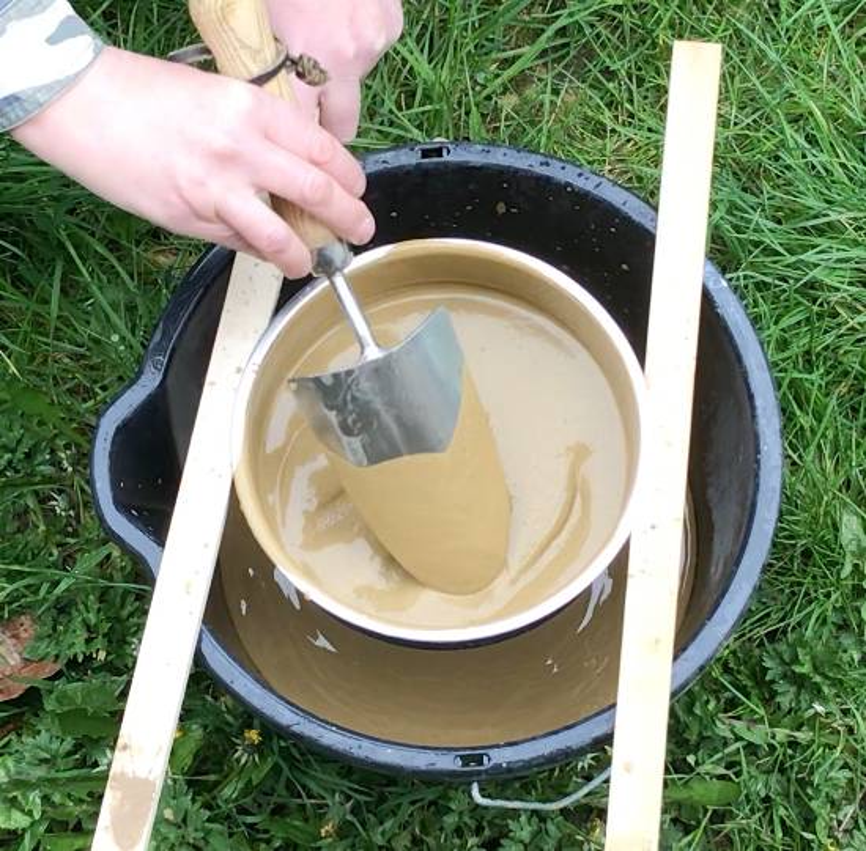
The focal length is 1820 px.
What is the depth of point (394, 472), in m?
0.827
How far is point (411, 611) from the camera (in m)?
0.890
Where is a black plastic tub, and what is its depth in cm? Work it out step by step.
Location: (618, 280)
Edges: (93, 488), (764, 370)
Size in the image = √((764 − 93)² + (488 − 370)²) = 681 px
Actual size ≈ 33.0 cm
Distance = focal length × actual size ÷ size in the image = 1820 × 33.0 ÷ 681 = 88.2 cm
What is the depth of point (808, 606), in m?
0.980
